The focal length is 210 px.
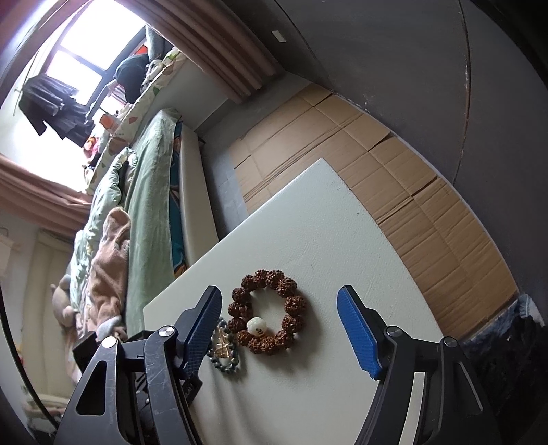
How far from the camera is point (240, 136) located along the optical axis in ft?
3.967

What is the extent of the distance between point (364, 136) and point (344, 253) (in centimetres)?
73.4

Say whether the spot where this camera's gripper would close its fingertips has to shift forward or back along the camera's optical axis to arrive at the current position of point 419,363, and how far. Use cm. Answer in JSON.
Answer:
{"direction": "back", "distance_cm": 7.4}

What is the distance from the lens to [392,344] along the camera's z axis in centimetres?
6.4

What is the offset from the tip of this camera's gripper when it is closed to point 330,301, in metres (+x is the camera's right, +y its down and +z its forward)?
(0.047, 0.022, 0.049)

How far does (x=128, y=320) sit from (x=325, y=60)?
1.140 meters

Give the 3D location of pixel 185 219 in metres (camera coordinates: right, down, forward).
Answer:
(-0.335, -0.059, 0.716)

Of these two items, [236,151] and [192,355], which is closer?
[192,355]

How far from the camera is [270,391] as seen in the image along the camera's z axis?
0.581ft

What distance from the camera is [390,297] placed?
0.485 feet

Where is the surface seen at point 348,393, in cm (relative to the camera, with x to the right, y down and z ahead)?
(6.2, 13.7, 13.8)

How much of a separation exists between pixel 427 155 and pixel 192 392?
2.657 feet

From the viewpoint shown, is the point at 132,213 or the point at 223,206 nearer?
the point at 132,213

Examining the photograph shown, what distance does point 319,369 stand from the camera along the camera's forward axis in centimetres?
16.1

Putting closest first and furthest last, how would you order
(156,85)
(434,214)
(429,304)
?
(429,304)
(434,214)
(156,85)

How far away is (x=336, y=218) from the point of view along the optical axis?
19.8 cm

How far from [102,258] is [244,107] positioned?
1.342 meters

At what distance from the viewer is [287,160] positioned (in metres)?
0.911

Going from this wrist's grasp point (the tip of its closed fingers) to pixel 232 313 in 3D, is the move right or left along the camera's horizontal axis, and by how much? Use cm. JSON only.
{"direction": "left", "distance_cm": 4.9}

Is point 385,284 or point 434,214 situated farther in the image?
point 434,214

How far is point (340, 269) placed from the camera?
0.181 meters

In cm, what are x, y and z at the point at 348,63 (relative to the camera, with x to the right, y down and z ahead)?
(25.3, -61.2, 53.1)

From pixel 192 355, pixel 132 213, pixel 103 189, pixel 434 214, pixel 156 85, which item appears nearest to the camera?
pixel 192 355

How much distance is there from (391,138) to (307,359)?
79.0 centimetres

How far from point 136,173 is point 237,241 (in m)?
0.810

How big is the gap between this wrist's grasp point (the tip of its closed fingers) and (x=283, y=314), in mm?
83

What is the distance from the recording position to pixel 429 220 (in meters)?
0.508
